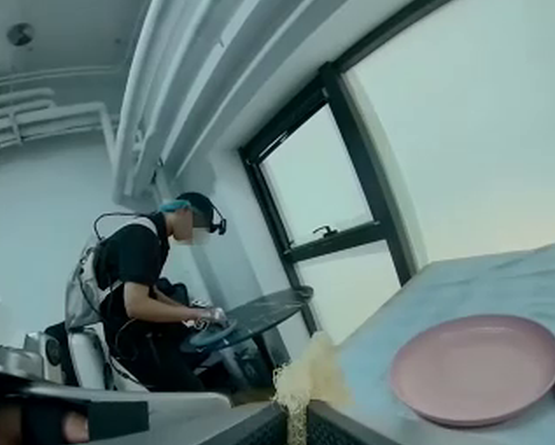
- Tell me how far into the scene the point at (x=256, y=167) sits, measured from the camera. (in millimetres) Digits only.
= 1943
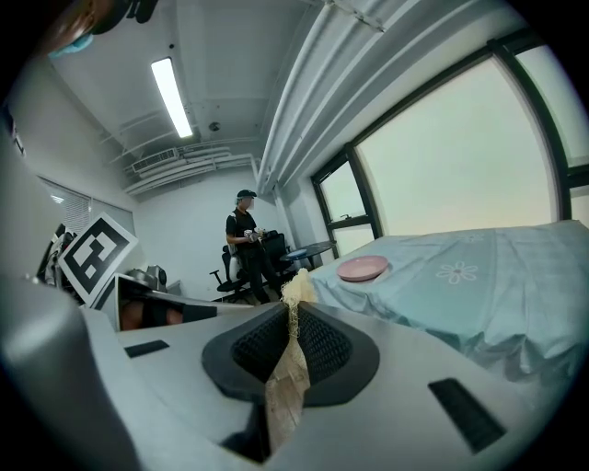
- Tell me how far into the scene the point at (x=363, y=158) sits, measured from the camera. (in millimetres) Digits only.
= 1319
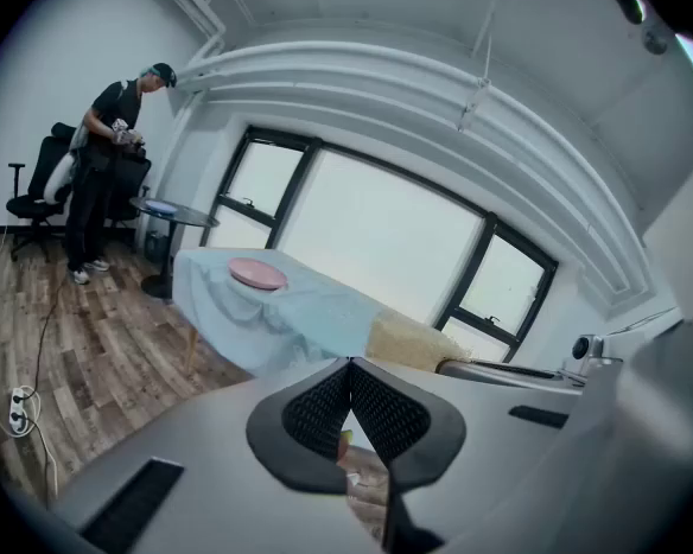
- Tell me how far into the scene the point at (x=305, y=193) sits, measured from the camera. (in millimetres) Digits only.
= 1527
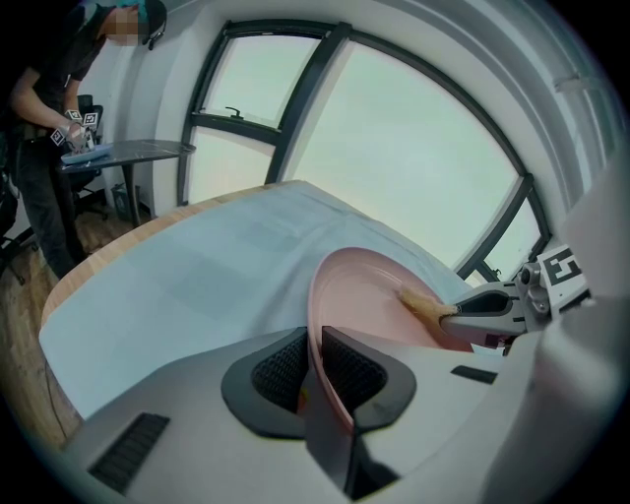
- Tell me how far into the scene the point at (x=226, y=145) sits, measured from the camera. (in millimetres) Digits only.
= 859
